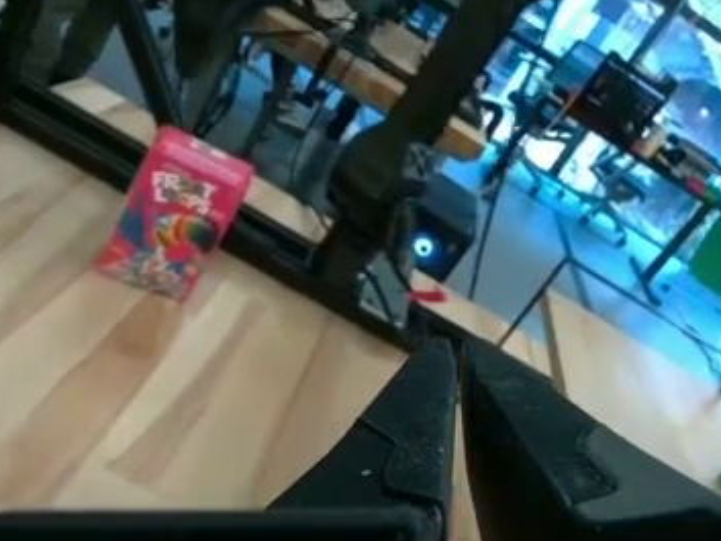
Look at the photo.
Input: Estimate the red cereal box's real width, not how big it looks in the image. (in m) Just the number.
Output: 0.072
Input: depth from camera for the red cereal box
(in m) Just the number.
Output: 0.485
